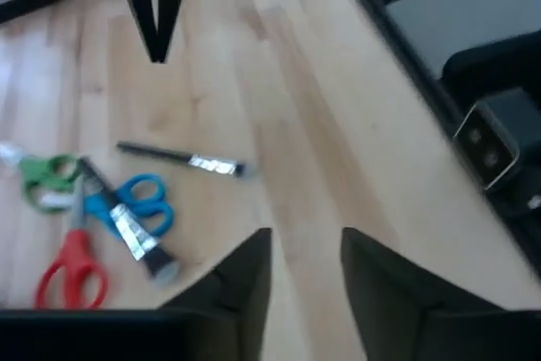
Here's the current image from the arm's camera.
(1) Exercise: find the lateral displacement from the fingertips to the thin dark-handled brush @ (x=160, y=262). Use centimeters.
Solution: Left 9.4 centimetres
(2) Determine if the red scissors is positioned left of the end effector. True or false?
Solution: True
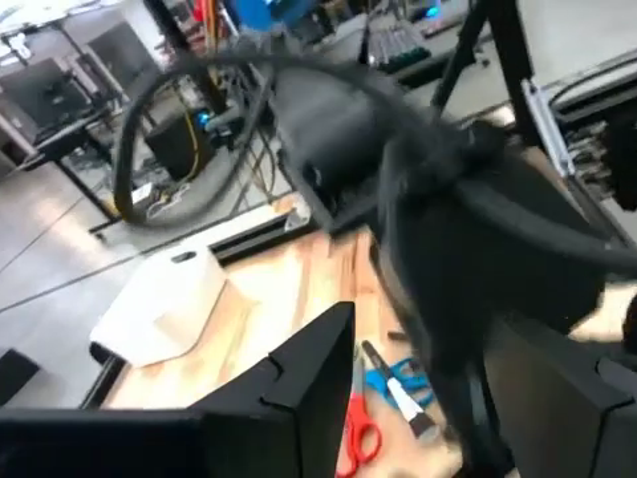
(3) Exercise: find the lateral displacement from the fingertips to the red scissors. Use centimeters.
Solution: Left 3.1 centimetres
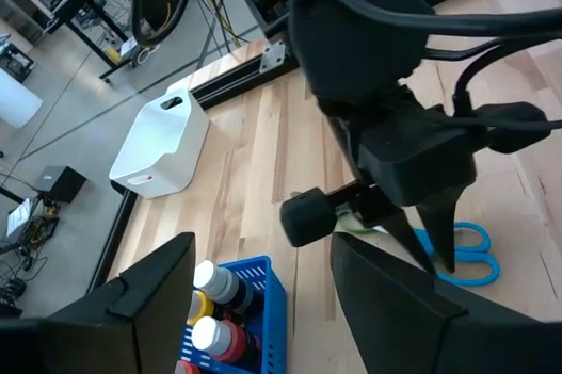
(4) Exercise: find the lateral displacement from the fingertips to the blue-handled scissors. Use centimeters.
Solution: Right 18.9 centimetres
